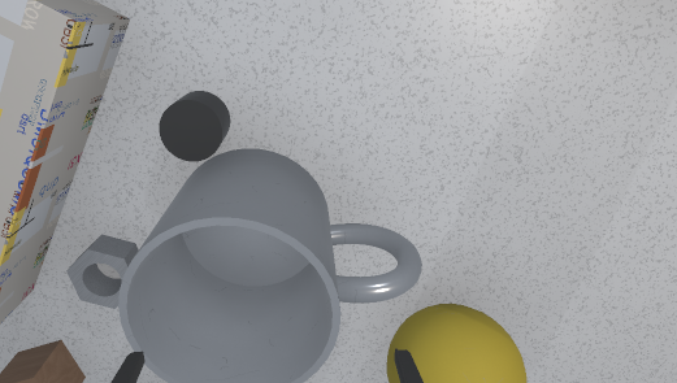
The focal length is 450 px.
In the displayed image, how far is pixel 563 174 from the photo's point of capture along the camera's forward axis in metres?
0.241

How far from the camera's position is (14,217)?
172 mm

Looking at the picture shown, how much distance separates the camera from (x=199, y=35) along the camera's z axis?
0.201m

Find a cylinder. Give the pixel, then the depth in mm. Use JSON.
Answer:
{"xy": [195, 126], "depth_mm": 193}

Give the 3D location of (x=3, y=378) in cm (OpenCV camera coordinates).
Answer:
(-18.7, 10.4, 23.7)

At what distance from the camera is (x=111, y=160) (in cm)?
21.9

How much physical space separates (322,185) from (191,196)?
0.078m

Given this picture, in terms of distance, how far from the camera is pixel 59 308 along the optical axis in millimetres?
249

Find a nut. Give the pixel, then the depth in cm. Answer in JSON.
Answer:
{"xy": [94, 278], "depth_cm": 23.4}

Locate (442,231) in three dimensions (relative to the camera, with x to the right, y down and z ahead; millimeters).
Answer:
(53, 21, 248)

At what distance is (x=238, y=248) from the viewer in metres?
0.238

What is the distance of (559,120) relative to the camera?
0.230m

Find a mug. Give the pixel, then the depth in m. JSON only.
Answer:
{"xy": [248, 282], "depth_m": 0.247}

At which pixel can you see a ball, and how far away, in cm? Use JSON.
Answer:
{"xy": [463, 370], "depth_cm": 20.9}

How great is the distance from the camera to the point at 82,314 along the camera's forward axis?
9.91 inches
